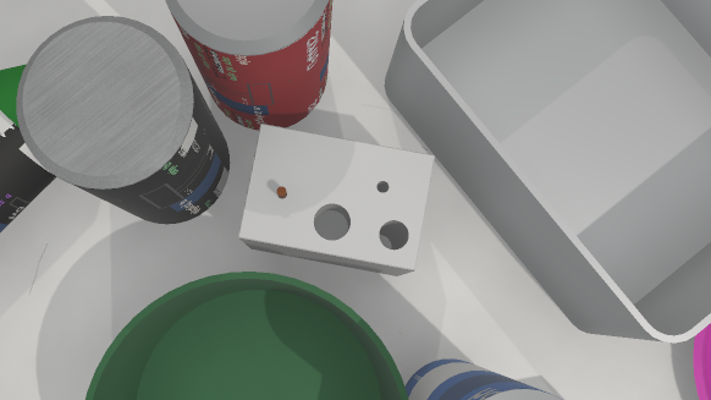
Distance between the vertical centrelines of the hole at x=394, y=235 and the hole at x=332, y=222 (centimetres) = 2.8 centimeters
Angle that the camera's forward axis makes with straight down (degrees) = 9°
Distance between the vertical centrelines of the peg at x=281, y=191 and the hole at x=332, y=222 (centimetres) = 2.5 centimeters
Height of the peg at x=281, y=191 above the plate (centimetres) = 0.8 centimeters
